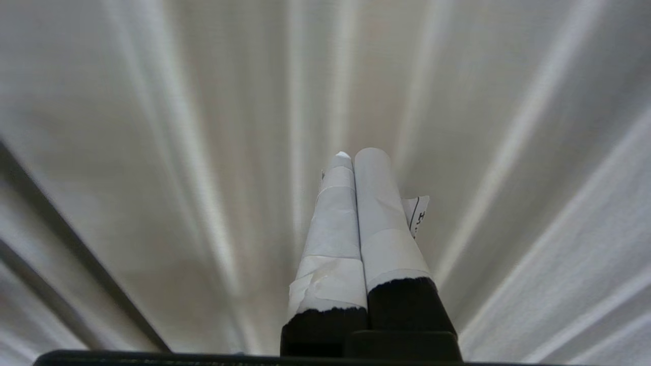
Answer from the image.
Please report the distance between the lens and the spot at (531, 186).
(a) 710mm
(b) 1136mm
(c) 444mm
c
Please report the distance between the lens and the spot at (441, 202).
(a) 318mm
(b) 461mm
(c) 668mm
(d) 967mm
b
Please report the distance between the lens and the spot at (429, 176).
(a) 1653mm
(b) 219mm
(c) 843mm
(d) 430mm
d
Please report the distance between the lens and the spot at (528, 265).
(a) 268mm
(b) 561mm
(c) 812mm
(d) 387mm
b
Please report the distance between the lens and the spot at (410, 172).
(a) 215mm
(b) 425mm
b
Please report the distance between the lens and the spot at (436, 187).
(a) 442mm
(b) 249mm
a
